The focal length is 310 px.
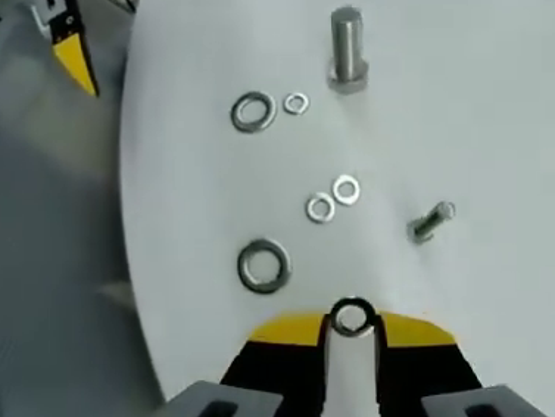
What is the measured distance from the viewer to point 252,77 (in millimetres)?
244

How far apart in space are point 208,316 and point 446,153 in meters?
0.199

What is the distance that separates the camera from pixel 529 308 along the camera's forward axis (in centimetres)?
14.9

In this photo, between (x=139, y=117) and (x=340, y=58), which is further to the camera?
(x=139, y=117)

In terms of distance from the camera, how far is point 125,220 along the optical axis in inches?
9.42

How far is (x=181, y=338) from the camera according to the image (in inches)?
8.01

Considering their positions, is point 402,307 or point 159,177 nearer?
point 402,307

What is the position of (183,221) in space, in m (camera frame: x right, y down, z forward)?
(-0.070, 0.011, 0.225)

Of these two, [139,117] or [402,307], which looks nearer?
[402,307]

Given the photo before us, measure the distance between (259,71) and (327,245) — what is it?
0.504ft

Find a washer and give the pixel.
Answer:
(354,302)

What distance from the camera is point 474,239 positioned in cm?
17.2

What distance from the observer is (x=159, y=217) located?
231mm

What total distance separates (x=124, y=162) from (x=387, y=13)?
275mm

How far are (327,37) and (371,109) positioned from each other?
85 mm

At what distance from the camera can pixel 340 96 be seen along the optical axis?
0.220 meters

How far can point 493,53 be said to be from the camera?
0.200m

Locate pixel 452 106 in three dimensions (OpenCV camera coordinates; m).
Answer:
(0.129, -0.075, 0.197)
